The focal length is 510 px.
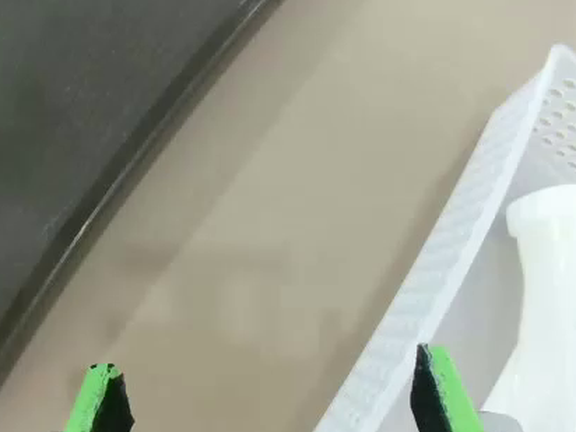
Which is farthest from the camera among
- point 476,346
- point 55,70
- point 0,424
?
point 476,346

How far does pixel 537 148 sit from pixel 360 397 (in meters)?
0.188

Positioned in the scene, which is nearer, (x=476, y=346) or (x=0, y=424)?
(x=0, y=424)

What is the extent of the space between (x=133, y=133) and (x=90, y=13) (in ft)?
0.257

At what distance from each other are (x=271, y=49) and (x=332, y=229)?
104 millimetres

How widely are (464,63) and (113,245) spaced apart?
229 mm

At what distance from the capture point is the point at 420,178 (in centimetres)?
27.4

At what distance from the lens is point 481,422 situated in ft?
0.333

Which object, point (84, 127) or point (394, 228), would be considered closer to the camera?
point (84, 127)

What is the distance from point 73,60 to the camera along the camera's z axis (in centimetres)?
24.5

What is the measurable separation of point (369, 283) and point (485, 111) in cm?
13.0

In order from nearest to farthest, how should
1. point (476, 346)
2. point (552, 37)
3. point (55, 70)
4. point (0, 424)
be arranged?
point (0, 424), point (55, 70), point (476, 346), point (552, 37)

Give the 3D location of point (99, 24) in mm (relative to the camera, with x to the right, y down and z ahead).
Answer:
(-101, -106, 251)

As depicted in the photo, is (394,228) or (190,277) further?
(394,228)

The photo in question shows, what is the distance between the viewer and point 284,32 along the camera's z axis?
0.273 m

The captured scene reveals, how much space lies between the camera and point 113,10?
0.832 ft

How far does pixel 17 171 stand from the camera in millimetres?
232

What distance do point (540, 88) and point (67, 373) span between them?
0.874ft

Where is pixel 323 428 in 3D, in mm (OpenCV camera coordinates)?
(18, 100, 226)

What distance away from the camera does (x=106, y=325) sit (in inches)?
9.16

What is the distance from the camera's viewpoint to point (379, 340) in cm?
23.6

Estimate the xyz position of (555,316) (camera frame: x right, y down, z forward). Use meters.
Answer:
(0.132, 0.047, 0.223)

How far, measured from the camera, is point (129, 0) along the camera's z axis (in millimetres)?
256
